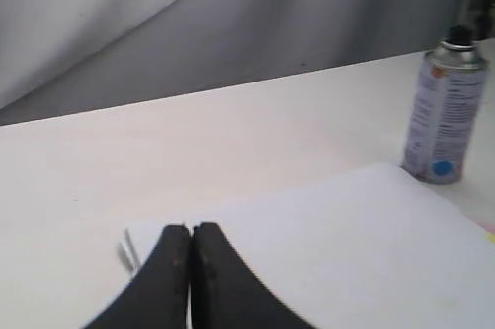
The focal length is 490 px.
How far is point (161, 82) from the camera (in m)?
1.003
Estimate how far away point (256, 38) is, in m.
1.037
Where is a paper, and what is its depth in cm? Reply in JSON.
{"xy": [370, 254], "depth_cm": 43.1}
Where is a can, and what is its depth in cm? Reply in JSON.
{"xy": [451, 82], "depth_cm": 47.6}
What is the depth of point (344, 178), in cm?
53.5
